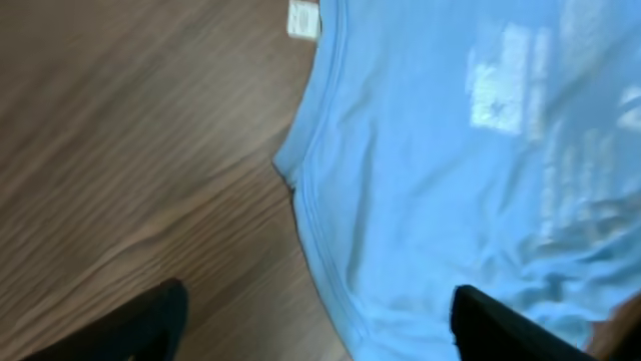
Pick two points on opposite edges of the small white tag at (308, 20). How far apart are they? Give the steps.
Real size ~ 2.4 cm
Endpoints: (289, 19), (320, 21)
Size in pixels = sqrt((320 - 289)**2 + (21 - 19)**2) = 31 px
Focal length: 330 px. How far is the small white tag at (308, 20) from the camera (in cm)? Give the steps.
Distance from the camera = focal length * real size / size in pixels = 330 * 2.4 / 31 = 25.5 cm
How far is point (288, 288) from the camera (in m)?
0.25
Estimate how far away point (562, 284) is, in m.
0.30
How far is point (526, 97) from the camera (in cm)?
29.0
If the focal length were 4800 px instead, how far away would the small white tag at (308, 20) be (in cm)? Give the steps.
Distance from the camera = focal length * real size / size in pixels = 4800 * 2.4 / 31 = 371.6 cm
